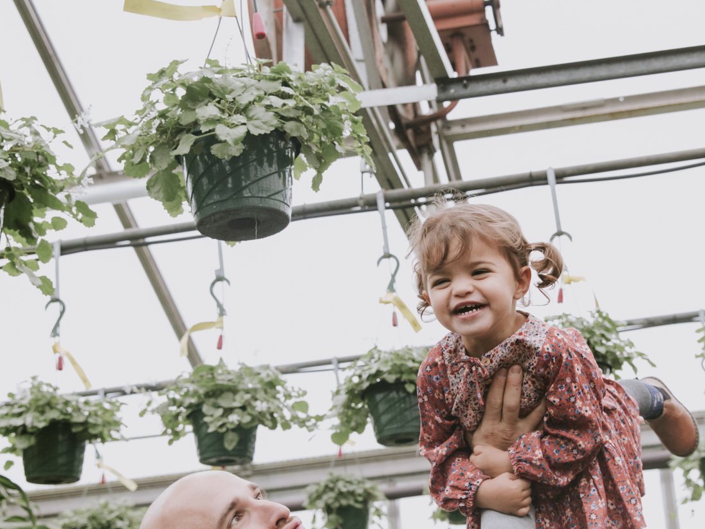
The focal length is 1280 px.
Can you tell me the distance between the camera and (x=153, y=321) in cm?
735

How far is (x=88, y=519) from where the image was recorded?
6.54 metres

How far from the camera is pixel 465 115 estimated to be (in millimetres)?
6572

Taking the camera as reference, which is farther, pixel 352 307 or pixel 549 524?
pixel 352 307

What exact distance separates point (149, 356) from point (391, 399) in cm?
306

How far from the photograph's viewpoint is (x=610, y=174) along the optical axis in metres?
5.95

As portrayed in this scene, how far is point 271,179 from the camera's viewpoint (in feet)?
10.3

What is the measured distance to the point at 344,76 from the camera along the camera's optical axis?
10.8ft

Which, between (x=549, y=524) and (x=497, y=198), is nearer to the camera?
(x=549, y=524)

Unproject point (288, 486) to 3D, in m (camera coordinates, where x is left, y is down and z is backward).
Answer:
(0.41, 1.42, -8.21)

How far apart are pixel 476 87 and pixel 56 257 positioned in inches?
67.5

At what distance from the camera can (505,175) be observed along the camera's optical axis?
5.60 meters

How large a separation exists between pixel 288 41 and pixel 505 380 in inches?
142

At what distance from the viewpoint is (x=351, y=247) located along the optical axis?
7.00 m

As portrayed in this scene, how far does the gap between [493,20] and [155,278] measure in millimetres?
2547

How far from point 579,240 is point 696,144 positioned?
2.71 feet

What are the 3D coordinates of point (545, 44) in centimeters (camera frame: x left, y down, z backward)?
(-92, -104, -606)

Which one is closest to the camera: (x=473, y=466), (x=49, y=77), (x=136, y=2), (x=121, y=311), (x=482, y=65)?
(x=473, y=466)

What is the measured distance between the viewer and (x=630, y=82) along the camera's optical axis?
636 centimetres

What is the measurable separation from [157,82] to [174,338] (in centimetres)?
436

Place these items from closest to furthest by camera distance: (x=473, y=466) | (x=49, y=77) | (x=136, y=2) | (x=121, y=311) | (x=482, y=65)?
(x=473, y=466) < (x=136, y=2) < (x=482, y=65) < (x=49, y=77) < (x=121, y=311)

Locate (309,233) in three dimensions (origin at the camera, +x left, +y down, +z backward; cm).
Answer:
(22, -16, -696)

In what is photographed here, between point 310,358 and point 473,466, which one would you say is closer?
point 473,466
